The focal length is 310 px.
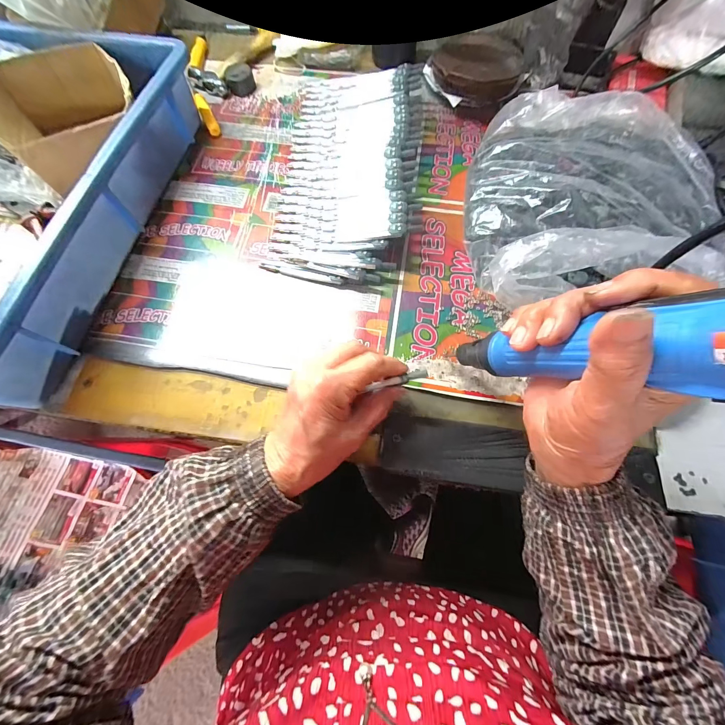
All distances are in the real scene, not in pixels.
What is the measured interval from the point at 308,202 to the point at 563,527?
378 millimetres

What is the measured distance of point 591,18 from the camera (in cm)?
39.2

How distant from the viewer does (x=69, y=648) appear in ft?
0.563

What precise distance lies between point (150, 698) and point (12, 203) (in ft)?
3.301

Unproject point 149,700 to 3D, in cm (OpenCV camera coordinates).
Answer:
(-48.1, 76.4, 69.0)

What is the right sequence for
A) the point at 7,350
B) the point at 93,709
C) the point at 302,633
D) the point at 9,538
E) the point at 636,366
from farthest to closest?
the point at 9,538
the point at 302,633
the point at 7,350
the point at 93,709
the point at 636,366

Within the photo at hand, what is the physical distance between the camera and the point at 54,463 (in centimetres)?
41.4

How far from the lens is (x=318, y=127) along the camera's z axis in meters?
0.395

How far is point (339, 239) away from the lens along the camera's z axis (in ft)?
1.056

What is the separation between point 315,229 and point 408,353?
0.553ft

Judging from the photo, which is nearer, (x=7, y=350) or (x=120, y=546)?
(x=120, y=546)

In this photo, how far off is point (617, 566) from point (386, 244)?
30.1 centimetres

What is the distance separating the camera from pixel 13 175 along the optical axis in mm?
336

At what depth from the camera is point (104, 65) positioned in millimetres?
359

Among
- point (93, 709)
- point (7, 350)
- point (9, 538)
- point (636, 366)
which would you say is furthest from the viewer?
point (9, 538)

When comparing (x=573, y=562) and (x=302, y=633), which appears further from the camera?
(x=302, y=633)

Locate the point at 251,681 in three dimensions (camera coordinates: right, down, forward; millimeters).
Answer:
(-113, 325, 311)

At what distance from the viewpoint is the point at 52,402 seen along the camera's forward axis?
279mm

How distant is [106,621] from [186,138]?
1.548ft

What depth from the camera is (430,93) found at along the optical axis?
1.406 ft

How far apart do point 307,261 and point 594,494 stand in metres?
0.304

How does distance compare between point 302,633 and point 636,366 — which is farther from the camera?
point 302,633

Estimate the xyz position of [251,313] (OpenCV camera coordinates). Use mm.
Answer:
(-117, -52, 321)
